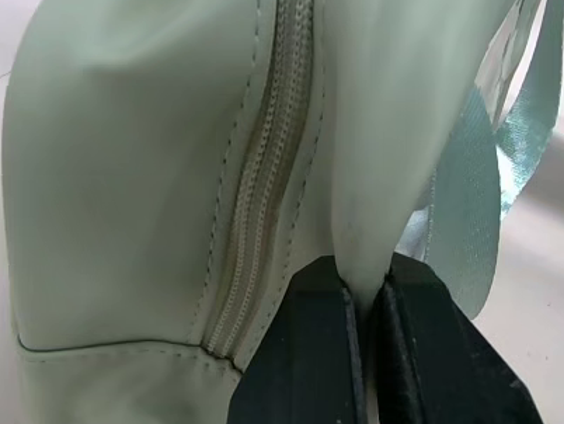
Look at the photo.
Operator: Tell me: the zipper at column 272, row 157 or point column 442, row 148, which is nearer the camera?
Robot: point column 442, row 148
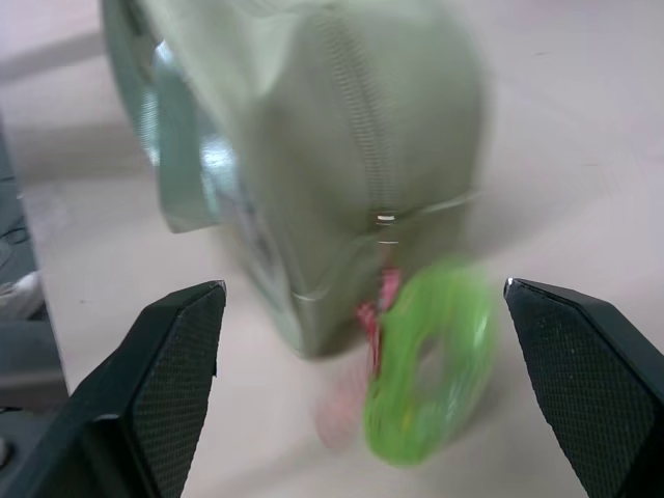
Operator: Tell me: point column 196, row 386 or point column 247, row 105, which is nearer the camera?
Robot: point column 196, row 386
